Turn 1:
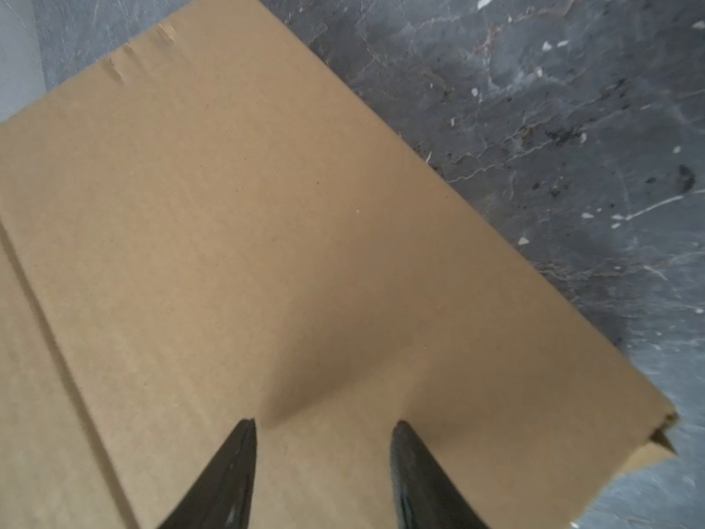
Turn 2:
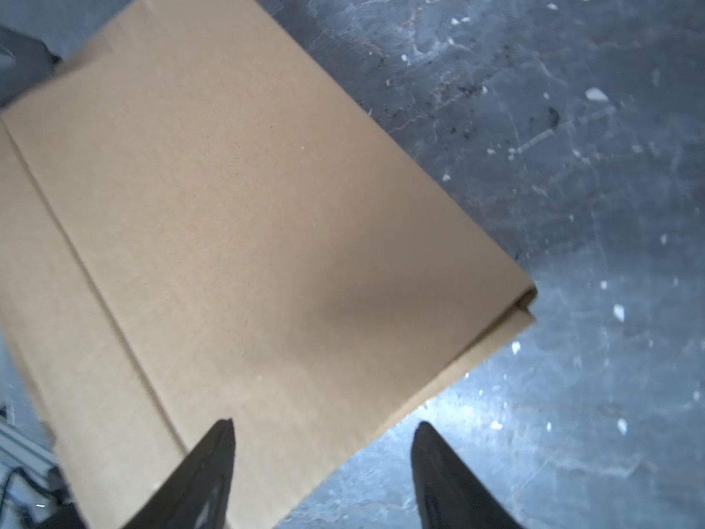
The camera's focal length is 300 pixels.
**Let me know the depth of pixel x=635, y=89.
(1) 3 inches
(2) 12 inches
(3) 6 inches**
3

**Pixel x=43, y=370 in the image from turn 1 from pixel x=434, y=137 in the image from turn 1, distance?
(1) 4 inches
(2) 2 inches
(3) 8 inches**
3

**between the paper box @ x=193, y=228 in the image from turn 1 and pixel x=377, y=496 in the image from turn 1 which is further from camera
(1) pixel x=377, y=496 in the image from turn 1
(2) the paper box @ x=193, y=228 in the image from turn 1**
2

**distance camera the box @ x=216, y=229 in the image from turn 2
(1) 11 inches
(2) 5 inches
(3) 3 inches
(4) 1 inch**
2

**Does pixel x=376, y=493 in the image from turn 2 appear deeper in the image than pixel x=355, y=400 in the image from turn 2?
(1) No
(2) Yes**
2

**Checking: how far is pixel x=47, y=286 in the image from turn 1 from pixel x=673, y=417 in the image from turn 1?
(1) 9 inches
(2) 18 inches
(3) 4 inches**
1

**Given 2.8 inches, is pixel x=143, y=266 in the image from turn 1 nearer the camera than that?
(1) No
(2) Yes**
1

